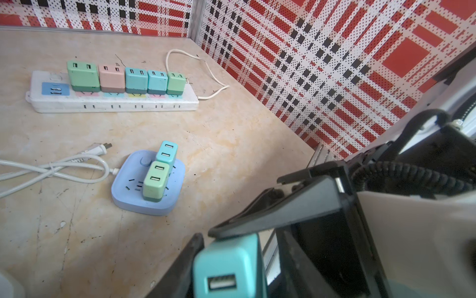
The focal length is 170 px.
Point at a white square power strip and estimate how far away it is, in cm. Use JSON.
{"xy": [52, 96], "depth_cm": 29.2}
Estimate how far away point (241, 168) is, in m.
0.417
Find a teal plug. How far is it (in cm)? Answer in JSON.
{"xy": [167, 151], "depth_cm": 27.0}
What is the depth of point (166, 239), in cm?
26.3
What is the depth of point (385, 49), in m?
0.482
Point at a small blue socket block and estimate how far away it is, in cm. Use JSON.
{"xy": [136, 76], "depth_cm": 34.7}
